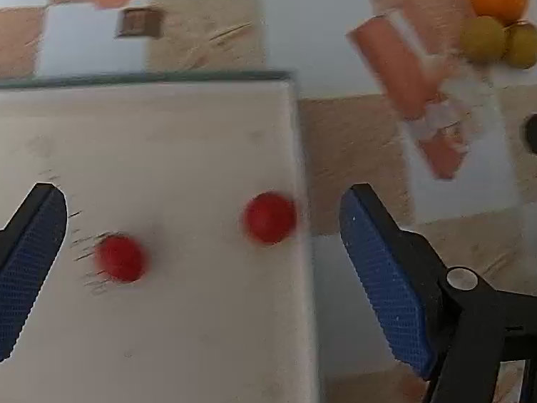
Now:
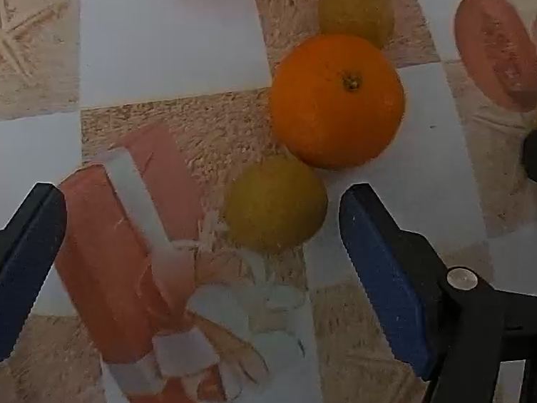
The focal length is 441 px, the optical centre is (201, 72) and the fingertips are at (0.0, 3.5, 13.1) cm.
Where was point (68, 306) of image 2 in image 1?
[376, 88]
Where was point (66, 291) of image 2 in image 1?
[376, 79]
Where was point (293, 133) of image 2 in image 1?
[486, 1]
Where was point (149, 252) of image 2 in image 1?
[418, 59]
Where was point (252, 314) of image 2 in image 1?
[471, 95]
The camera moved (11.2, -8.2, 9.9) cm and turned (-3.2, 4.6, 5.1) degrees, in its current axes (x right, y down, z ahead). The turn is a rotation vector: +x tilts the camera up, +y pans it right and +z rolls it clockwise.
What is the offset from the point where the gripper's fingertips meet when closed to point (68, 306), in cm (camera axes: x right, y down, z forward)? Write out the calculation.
In image 1: (376, 88)
Lens distortion: too large to triangulate
Estimated depth: about 11.6 cm
Right of the camera: about -4.0 cm
Down from the camera: about 7.1 cm
From the fingertips = (right, down, depth) - fingertips = (-4.0, 7.1, 11.6) - (0.0, 3.5, 13.1) = (-4.0, 3.6, -1.5) cm
Is that point where the fingertips would close? no
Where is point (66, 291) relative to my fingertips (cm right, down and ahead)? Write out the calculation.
In image 1: (376, 79)
Lens distortion: too large to triangulate
Estimated depth: about 11.8 cm
Right of the camera: about -4.1 cm
Down from the camera: about 6.7 cm
From the fingertips = (right, down, depth) - fingertips = (-4.1, 6.7, 11.8) - (0.0, 3.5, 13.1) = (-4.1, 3.2, -1.3) cm
Is that point where the fingertips would close? no
